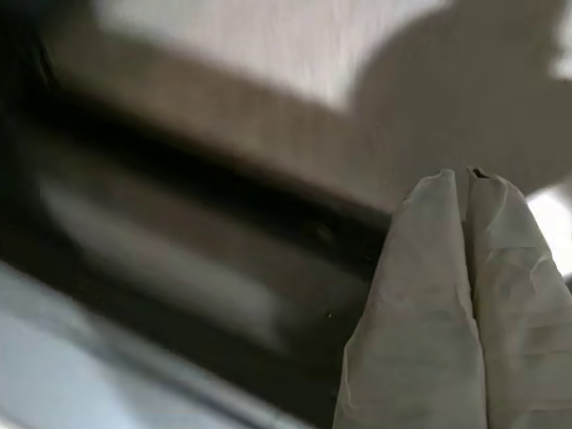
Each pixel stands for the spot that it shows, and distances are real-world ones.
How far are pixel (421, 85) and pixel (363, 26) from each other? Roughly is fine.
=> I'd say 2 inches.
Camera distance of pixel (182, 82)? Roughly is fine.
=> Somewhere near 17 inches.
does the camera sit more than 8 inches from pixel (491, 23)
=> yep
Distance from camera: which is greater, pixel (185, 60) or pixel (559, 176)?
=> Probably pixel (185, 60).
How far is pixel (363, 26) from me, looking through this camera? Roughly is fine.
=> Approximately 15 inches.
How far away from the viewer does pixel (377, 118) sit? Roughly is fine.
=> It's 15 inches away.
